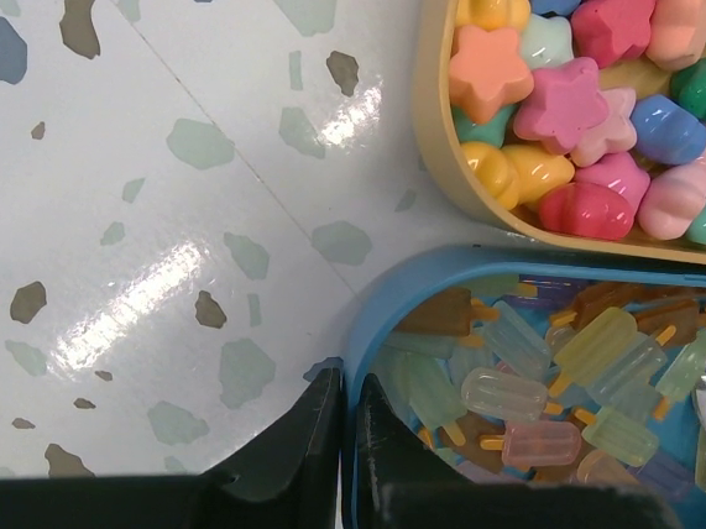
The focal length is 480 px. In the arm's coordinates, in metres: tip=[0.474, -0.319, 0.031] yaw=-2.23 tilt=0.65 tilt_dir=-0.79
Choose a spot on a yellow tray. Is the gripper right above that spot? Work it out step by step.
Yellow tray: at (438, 142)
Going straight down, the gripper lands at: (347, 368)
Offset right in the picture ≈ 0.021 m
Offset up in the picture ≈ 0.068 m
Picture right, in the arm's axes = (cos(yaw), sin(yaw)) = (cos(-2.23), sin(-2.23)) = (-0.612, -0.790)
Picture up, in the arm's axes = (-sin(yaw), cos(yaw)) = (0.790, -0.612)
Move = offset right × picture right + offset up × picture up = 0.021 × (-0.612, -0.790) + 0.068 × (0.790, -0.612) = (0.041, -0.058) m
New position = tip + move = (0.474, -0.319) + (0.041, -0.058) = (0.515, -0.377) m
Length of the move = √(0.041² + (-0.058)²) = 0.071 m
Lined up (within 0.02 m)? 0.071 ≥ 0.02, so no
